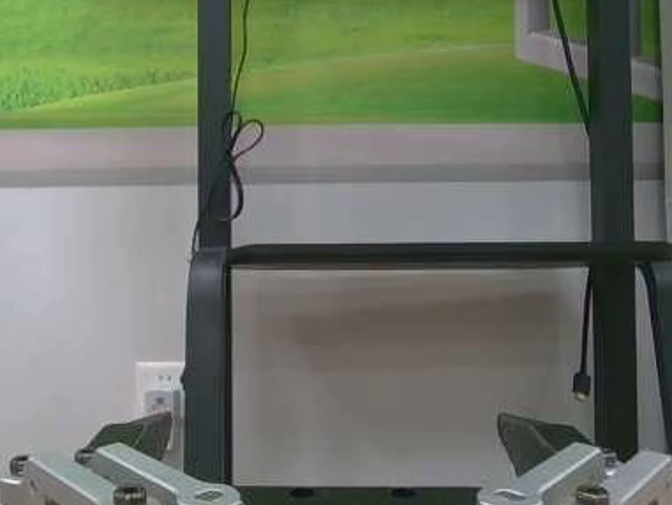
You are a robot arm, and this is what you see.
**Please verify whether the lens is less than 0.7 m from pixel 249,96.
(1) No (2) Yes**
1

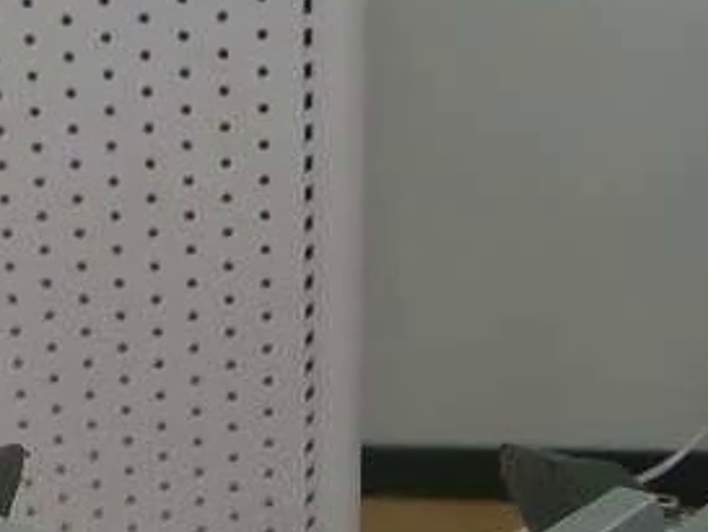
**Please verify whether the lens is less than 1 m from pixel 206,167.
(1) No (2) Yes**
2

